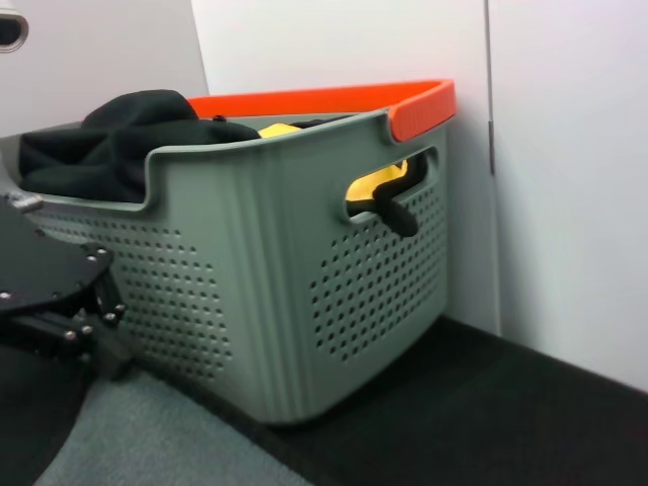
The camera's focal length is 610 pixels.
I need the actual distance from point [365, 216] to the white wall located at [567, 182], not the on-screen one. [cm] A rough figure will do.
17 centimeters
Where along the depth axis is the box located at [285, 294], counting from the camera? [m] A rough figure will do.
0.37 meters
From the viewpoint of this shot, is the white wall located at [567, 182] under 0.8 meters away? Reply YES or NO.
YES
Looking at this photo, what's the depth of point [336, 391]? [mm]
422 millimeters
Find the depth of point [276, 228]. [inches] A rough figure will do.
14 inches
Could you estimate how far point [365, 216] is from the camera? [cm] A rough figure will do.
41 centimeters
